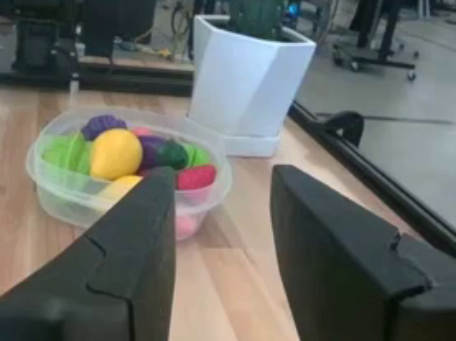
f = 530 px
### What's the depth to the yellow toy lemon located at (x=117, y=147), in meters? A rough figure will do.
0.44 meters or so.

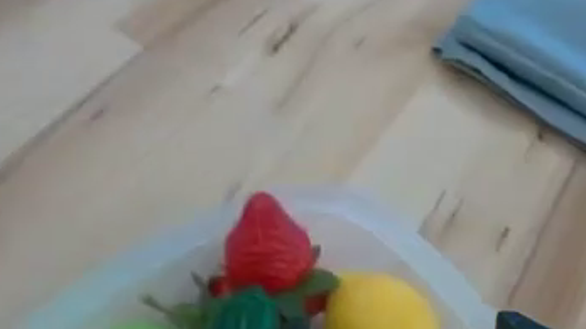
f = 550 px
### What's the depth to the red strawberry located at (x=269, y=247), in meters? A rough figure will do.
0.19 meters or so.

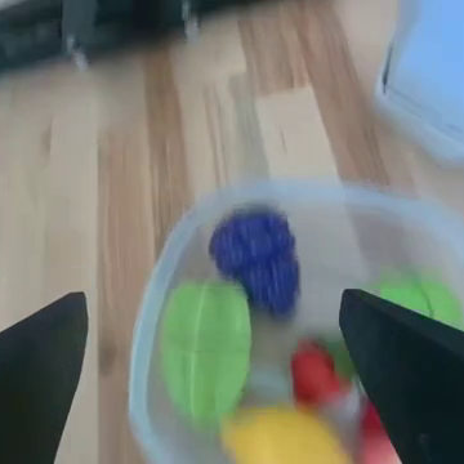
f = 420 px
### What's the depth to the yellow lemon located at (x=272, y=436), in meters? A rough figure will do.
0.19 meters or so.

